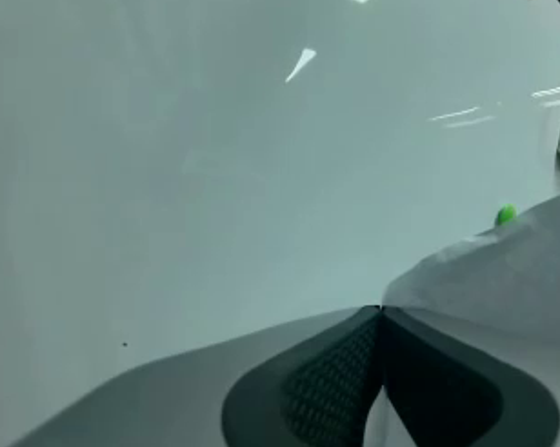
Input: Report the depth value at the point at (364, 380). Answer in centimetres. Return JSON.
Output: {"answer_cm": 10.0}
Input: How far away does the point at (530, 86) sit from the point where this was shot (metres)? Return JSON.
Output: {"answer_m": 0.217}
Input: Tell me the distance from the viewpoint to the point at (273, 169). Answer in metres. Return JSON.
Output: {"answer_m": 0.157}
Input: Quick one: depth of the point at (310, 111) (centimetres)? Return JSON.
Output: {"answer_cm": 15.7}
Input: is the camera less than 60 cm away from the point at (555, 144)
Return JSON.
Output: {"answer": true}
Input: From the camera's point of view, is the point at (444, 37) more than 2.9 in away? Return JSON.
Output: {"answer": true}
